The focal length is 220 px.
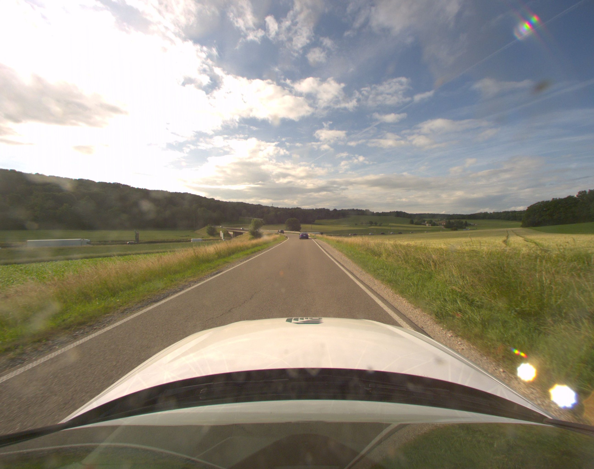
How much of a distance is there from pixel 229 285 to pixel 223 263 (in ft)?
17.1

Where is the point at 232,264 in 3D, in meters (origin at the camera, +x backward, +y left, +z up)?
(-11.78, 3.61, -1.62)

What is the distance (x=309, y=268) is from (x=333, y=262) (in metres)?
2.23

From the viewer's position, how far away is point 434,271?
754 cm

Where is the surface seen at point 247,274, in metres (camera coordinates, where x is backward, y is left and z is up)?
(-8.57, 2.06, -1.56)

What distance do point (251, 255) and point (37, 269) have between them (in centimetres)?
2522

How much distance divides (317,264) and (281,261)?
2.43 m

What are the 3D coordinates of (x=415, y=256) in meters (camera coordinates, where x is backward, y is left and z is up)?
(-8.83, -4.56, -0.92)

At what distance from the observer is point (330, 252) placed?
1753 centimetres

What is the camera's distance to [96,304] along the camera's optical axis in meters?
4.88

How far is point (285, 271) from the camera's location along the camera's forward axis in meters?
9.07

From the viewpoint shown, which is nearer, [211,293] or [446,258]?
[211,293]

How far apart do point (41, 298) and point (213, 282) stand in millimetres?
3750

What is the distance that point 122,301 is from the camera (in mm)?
5105

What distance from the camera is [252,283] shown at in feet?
22.4

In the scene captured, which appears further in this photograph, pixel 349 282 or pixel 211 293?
pixel 349 282

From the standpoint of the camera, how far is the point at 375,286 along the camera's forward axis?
651cm

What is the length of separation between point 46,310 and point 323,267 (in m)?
8.22

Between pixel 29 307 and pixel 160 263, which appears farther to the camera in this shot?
pixel 160 263

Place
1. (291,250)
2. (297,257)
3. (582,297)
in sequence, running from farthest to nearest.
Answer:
(291,250) → (297,257) → (582,297)

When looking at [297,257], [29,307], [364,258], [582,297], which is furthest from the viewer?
[297,257]

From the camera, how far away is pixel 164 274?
8.75 meters

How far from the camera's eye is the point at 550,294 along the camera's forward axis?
4150mm
